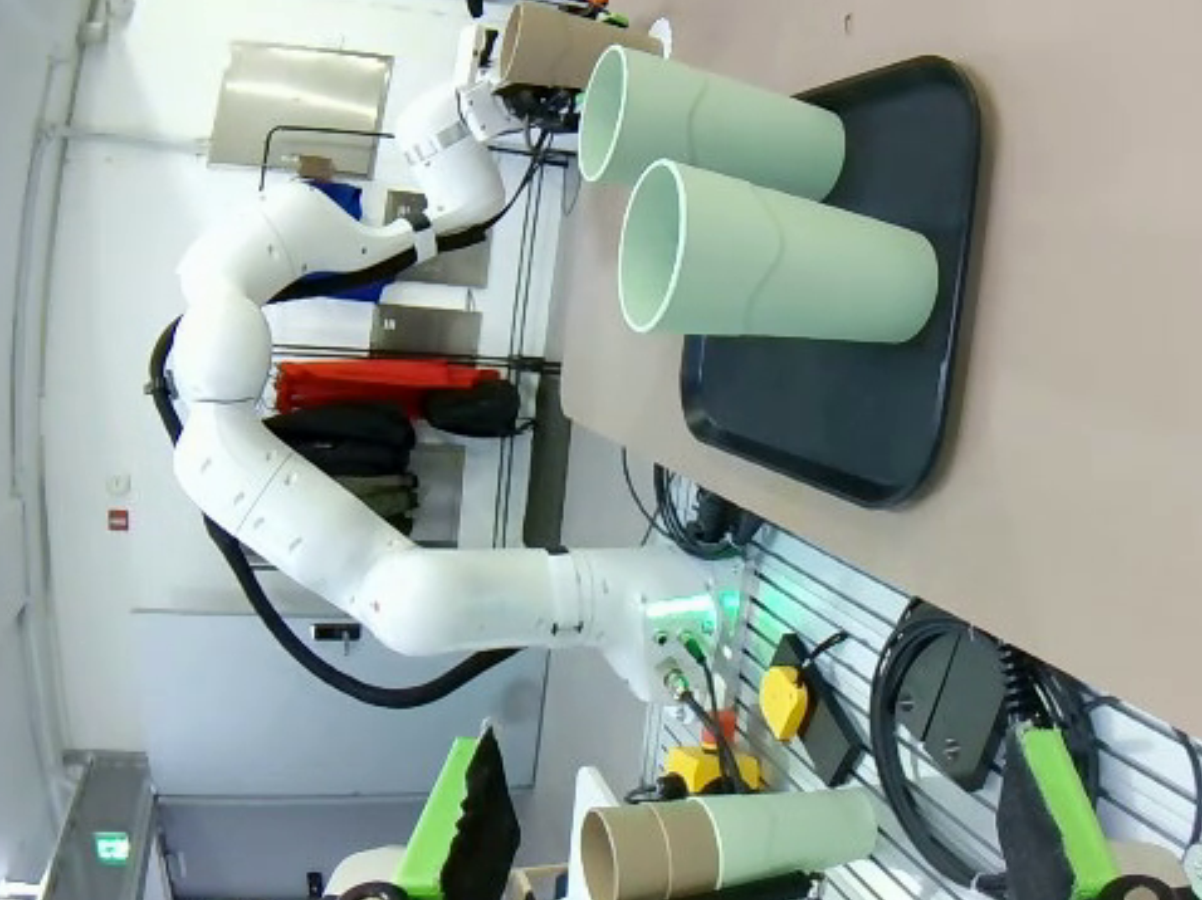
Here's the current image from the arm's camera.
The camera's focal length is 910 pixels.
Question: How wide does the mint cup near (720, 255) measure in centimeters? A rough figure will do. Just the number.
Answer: 7

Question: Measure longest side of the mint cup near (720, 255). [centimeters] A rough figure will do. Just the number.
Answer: 17

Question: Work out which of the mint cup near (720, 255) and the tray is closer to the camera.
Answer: mint cup

